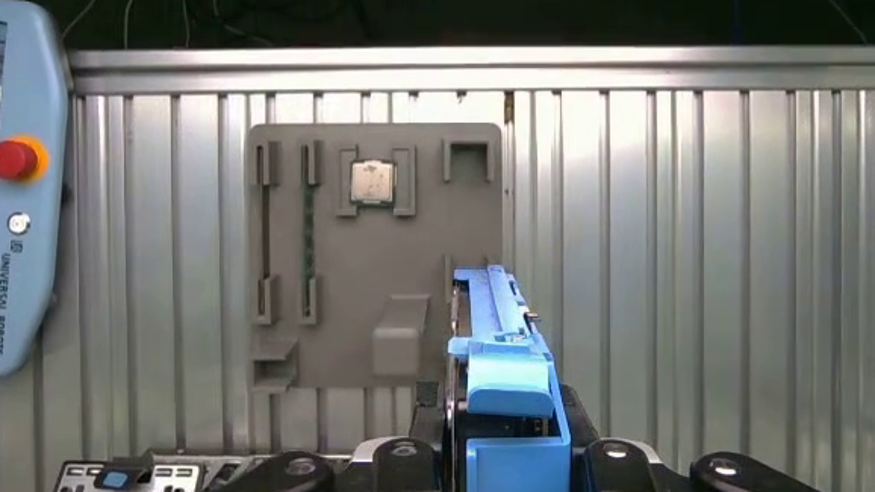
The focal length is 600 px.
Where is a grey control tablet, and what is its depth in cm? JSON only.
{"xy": [11, 247], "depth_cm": 46.2}
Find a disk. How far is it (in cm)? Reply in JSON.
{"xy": [495, 330], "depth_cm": 16.0}
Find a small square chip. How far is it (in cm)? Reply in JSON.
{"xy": [371, 182], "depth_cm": 48.1}
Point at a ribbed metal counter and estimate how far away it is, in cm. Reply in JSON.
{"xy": [737, 264], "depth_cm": 50.8}
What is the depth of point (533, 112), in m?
0.505
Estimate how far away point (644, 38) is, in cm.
135.6
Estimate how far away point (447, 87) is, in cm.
50.2
